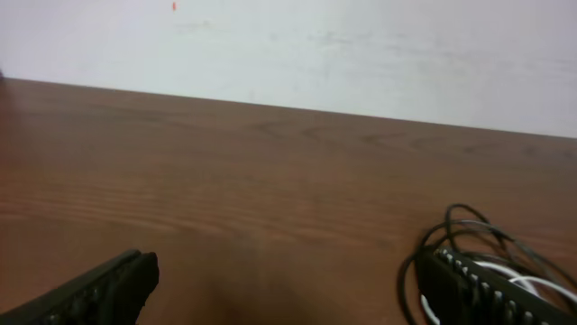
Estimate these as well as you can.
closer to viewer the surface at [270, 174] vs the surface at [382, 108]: The surface at [270, 174].
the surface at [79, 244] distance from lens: 28.9 cm.
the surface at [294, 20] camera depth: 51.8 cm.
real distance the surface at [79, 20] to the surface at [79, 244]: 43.8 cm.
